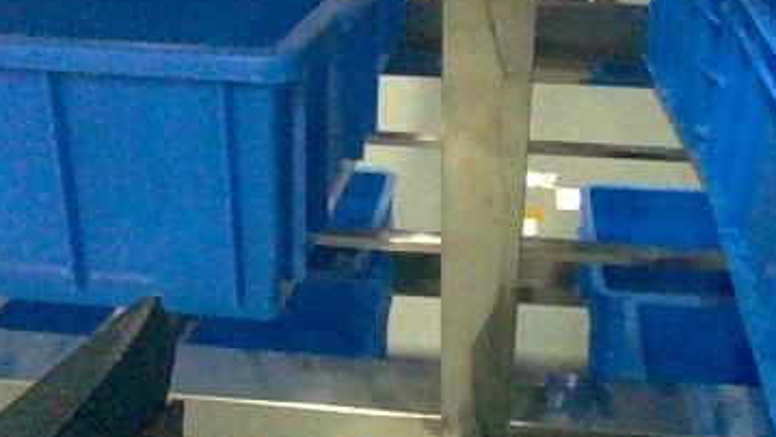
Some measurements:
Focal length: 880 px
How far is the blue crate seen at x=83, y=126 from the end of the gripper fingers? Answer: My estimate: 44.9 centimetres.
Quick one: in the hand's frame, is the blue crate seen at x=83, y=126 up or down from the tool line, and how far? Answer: Go 18.8 centimetres down.
